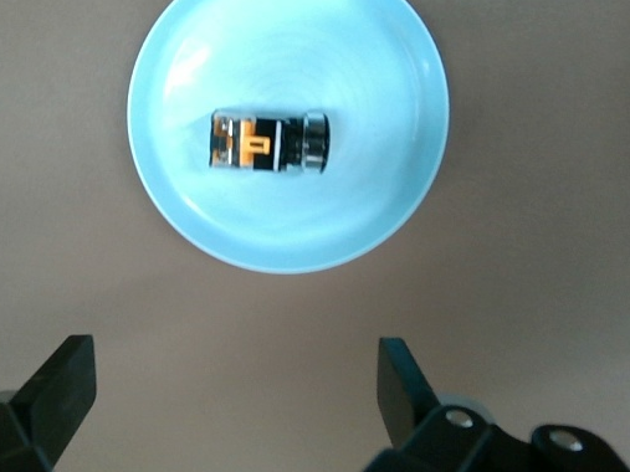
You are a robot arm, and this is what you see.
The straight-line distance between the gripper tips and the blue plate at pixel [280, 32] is 0.188 m.
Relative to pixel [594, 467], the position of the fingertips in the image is higher.
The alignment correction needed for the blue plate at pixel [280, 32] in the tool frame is 0.018 m right and 0.138 m up.
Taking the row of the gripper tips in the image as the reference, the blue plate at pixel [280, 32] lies above it.
